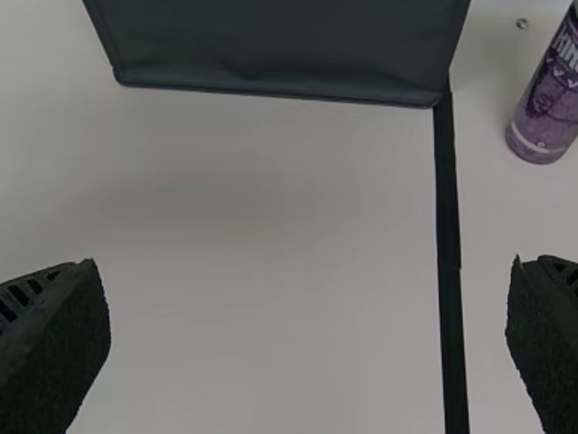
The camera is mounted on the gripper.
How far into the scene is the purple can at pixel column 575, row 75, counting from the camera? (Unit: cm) 40.4
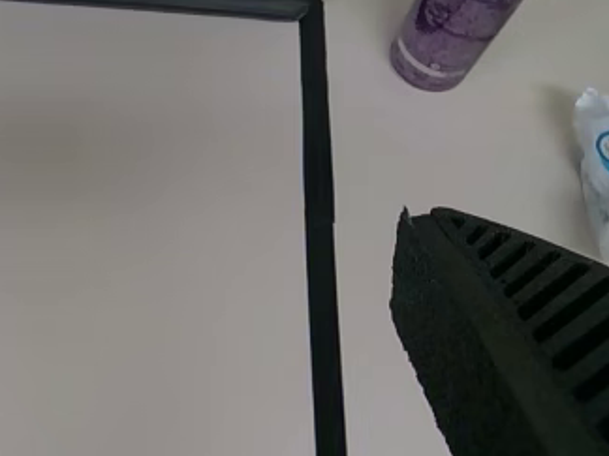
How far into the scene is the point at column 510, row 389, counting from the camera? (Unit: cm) 8.1
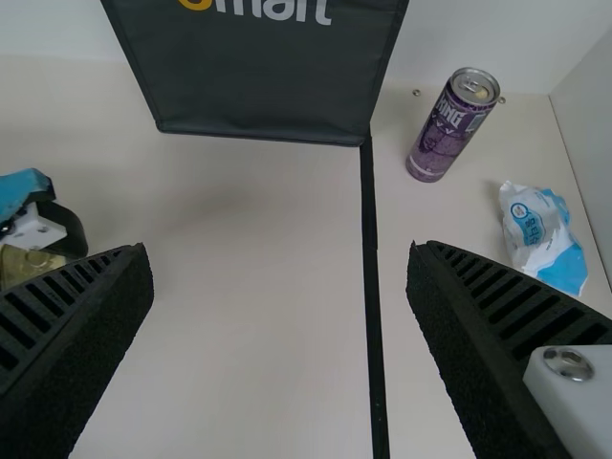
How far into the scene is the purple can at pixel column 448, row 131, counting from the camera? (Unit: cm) 42.7
